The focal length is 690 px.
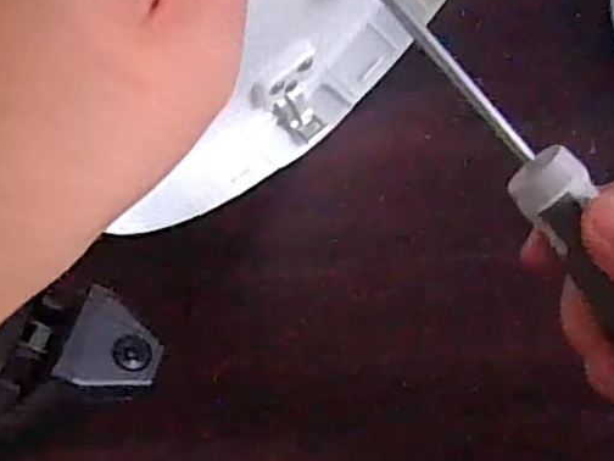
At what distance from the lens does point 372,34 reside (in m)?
0.350

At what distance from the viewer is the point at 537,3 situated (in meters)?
0.421

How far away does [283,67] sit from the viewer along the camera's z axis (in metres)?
0.317

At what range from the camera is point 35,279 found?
0.516 ft

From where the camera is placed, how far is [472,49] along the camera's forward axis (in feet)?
1.440

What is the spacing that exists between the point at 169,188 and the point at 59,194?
16.3 cm

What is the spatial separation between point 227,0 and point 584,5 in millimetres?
314

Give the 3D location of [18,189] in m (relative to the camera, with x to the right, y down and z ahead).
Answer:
(-0.053, -0.007, 0.146)

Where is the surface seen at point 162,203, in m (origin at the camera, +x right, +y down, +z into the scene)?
(-0.057, -0.010, 0.306)

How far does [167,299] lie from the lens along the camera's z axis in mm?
364

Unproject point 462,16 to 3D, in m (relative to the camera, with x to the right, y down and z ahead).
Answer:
(0.099, -0.132, 0.436)

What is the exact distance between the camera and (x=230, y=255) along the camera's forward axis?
0.373 metres

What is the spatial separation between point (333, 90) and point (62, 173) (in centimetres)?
22.4

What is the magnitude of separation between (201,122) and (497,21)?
31.9 cm

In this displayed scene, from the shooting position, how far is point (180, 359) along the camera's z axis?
36.6cm

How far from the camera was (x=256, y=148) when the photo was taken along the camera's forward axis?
346 mm
